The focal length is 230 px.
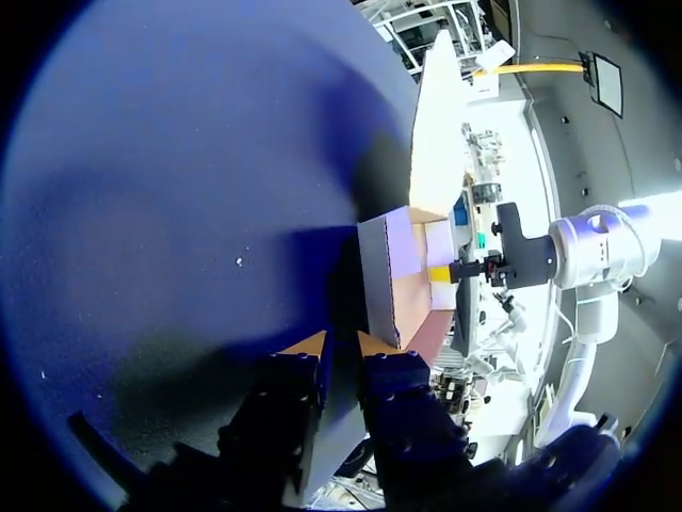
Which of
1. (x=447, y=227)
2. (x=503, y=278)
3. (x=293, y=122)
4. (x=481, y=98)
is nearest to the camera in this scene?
(x=293, y=122)

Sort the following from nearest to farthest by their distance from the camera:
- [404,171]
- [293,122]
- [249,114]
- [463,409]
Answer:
[249,114]
[293,122]
[404,171]
[463,409]

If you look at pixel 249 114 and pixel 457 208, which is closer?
pixel 249 114

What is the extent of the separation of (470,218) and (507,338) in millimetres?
3312

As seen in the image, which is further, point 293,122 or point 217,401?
point 293,122

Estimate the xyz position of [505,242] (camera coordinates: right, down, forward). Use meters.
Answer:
(0.203, -0.009, 0.228)

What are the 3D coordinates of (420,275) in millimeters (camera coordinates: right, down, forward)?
(100, 33, 276)

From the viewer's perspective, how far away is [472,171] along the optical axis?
370.0 cm

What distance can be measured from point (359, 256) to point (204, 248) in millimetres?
110

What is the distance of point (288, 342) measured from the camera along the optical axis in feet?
0.34

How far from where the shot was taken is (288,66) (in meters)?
0.11

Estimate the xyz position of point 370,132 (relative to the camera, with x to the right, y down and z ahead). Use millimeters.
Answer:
(27, -117, 203)

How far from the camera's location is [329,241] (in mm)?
138

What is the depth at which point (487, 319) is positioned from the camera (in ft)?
11.52

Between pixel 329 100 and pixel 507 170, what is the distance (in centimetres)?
513.4

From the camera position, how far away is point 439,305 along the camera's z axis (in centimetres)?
31.5

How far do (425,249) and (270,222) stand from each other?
0.26 meters

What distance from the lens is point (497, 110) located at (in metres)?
3.21

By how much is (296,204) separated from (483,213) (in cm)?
481.2

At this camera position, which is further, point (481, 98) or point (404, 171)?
point (481, 98)

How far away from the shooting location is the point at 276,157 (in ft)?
0.35

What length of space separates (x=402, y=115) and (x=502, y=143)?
508.3cm

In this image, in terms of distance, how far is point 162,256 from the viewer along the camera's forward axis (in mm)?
60
